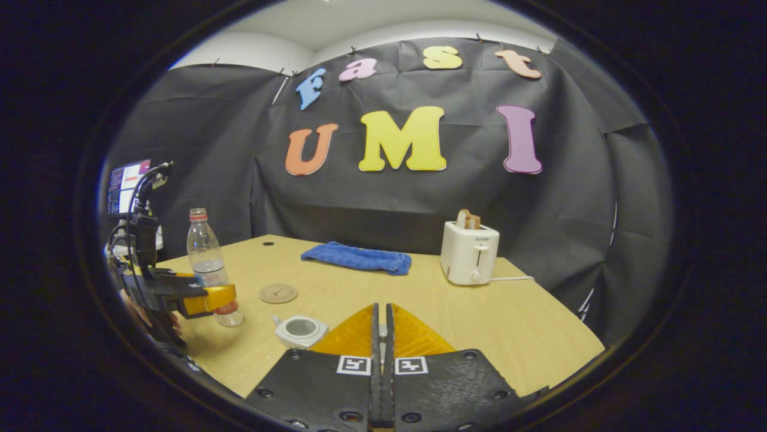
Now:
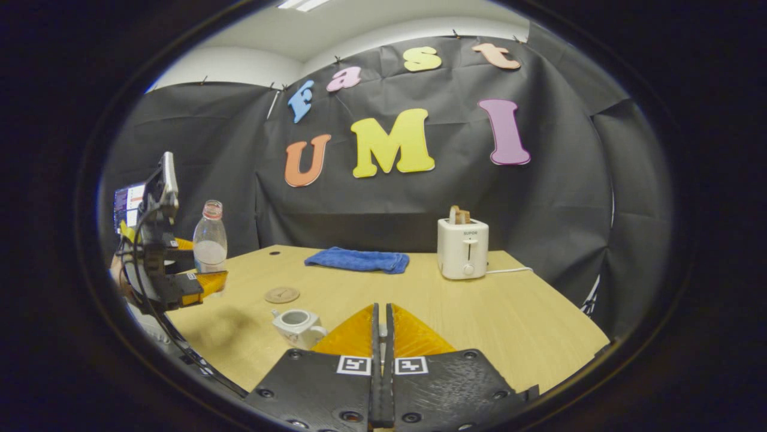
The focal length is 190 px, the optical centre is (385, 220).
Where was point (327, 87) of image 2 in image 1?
[339, 77]
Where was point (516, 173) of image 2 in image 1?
[526, 181]
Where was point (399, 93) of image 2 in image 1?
[416, 89]
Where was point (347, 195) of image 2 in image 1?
[351, 188]
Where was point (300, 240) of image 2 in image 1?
[296, 231]
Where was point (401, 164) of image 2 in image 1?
[411, 161]
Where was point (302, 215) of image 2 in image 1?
[300, 206]
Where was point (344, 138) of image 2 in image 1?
[353, 129]
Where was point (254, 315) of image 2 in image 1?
[248, 315]
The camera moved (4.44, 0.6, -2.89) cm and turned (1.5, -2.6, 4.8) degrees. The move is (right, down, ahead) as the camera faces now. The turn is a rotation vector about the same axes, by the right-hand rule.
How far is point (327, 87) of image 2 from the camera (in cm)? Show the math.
Same point in image 1: (339, 77)
Lens distortion: too large to triangulate
Estimated depth ≈ 86.0 cm
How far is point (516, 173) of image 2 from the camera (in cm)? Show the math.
Same point in image 1: (526, 181)
Lens distortion: too large to triangulate
Estimated depth ≈ 51.3 cm
